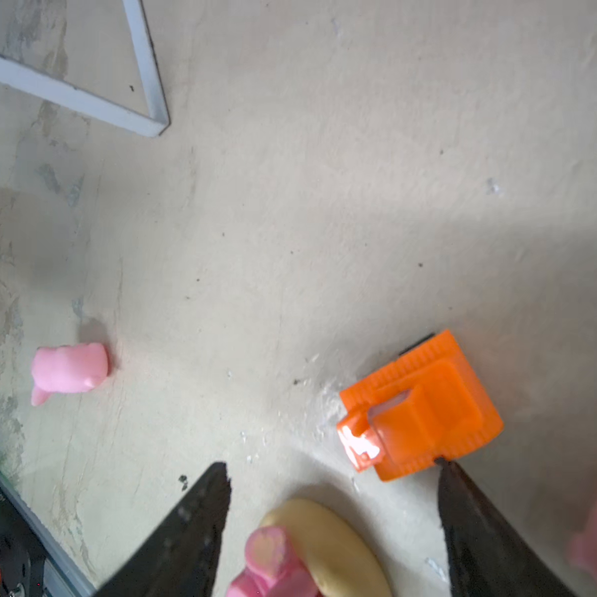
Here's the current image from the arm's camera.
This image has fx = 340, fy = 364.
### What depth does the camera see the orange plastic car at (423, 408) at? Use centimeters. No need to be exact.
Roughly 9 centimeters from the viewpoint.

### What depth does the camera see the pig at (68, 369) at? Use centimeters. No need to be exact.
Roughly 19 centimeters from the viewpoint.

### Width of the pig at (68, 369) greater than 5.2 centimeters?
No

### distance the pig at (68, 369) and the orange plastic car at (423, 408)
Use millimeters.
It's about 198 millimeters.

